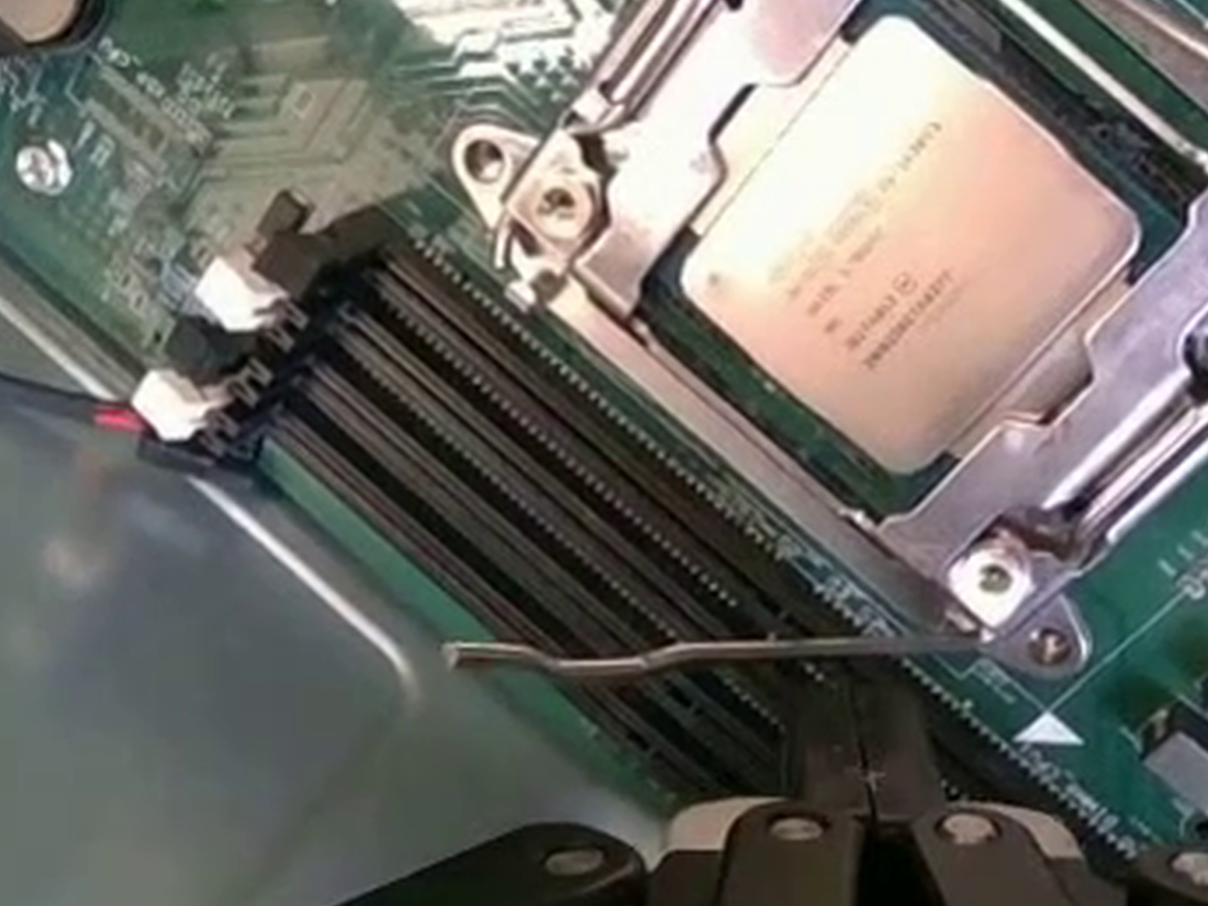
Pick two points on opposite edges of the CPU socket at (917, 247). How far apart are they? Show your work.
Actual size: about 7.2 cm
Endpoints: (735, 468), (1112, 12)
Size in pixels = sqrt((1112 - 735)^2 + (468 - 12)^2) = 592 px
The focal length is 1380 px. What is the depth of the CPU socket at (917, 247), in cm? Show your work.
Distance = focal length * actual size / size in pixels = 1380 * 7.2 / 592 = 16.8 cm
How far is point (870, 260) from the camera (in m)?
0.159
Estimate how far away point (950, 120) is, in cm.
15.3
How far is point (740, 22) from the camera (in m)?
0.156
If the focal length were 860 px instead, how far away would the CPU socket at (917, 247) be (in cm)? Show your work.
Distance = focal length * actual size / size in pixels = 860 * 7.2 / 592 = 10.5 cm
